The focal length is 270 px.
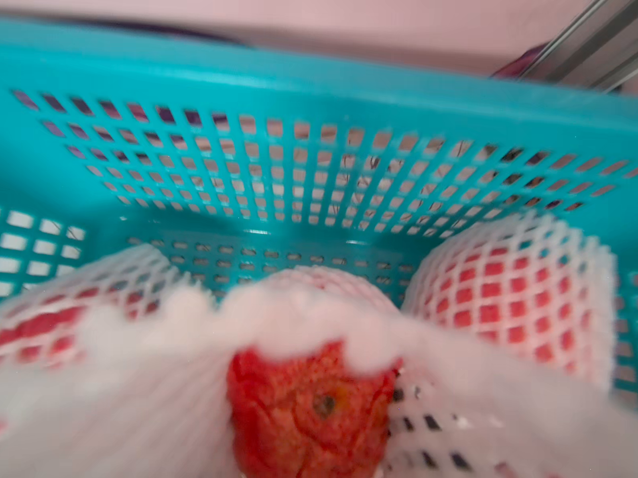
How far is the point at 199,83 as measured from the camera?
83 millimetres

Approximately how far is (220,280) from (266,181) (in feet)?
0.247

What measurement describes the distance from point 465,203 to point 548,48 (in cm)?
12.8

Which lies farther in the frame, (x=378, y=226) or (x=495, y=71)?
(x=495, y=71)

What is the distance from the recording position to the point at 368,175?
12.5 centimetres

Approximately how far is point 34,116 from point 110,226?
7.9 cm

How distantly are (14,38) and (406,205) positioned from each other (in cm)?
16.1

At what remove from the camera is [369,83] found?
0.284 feet

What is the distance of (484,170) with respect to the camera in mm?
118

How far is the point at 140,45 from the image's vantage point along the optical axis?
0.082 m

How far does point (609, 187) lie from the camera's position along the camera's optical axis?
4.87 inches

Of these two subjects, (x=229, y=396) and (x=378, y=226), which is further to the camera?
(x=378, y=226)

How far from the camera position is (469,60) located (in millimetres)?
176

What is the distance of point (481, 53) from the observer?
0.172 metres

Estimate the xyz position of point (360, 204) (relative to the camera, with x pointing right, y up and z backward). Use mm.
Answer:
(22, 18, -147)

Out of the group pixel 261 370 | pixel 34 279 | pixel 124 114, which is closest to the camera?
pixel 261 370

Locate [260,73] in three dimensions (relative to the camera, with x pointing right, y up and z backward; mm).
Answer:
(-18, 48, -83)

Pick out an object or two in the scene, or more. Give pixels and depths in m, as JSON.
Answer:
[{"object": "apples", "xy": [512, 297], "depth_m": 0.107}]
